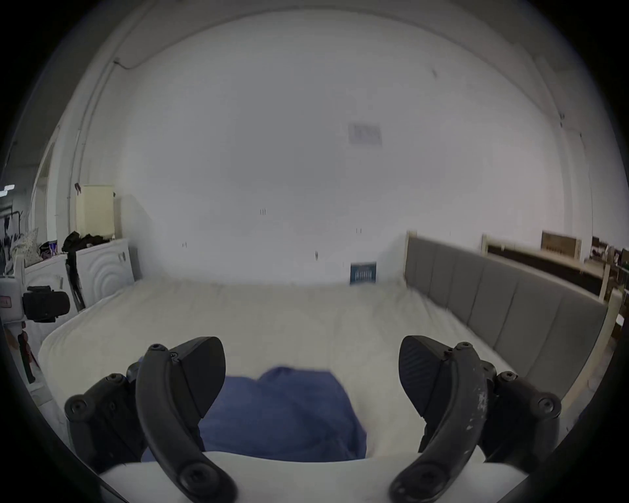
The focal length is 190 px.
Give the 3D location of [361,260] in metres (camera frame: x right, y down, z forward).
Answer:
(0.311, 0.056, 1.206)

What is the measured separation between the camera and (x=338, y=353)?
535 millimetres

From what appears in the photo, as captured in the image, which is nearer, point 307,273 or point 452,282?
point 452,282

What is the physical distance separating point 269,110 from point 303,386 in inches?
57.62

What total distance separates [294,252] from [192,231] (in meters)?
0.772

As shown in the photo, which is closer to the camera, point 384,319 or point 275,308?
point 384,319

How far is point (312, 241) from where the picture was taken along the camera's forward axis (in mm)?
1180

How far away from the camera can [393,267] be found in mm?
1216

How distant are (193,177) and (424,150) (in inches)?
65.59

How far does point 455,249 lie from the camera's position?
639mm

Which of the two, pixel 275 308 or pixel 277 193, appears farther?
pixel 277 193

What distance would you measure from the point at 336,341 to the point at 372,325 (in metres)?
0.172

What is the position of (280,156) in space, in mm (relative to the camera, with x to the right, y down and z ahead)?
(-221, -612, 1073)

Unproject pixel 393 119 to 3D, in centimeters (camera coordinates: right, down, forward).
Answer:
(55.1, -93.6, 101.4)

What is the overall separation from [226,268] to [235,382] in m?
0.935

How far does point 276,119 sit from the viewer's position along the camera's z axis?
101.7 centimetres

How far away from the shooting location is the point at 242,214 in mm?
1143

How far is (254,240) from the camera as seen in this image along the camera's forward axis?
1173mm

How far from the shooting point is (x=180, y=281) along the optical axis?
1116 mm

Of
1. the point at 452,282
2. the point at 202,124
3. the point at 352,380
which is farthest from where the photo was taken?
the point at 202,124

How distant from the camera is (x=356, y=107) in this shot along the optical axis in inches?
39.39

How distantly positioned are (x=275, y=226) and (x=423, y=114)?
1.403m

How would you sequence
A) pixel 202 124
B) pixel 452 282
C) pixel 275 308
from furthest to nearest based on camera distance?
pixel 202 124 → pixel 275 308 → pixel 452 282
